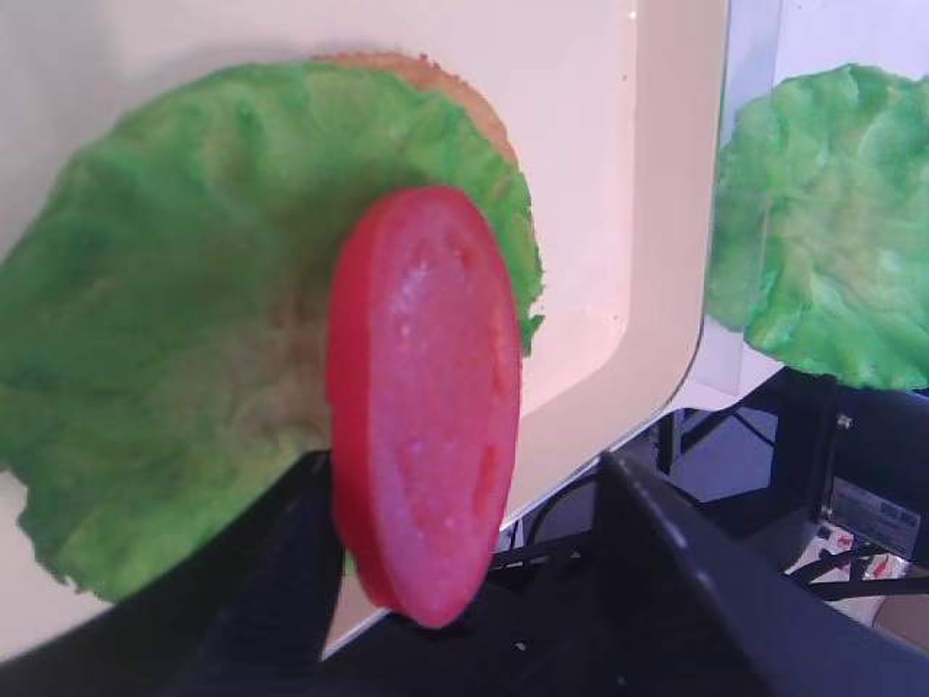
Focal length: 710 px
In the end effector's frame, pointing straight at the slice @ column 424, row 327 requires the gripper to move up.
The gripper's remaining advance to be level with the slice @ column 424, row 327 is 8 millimeters.
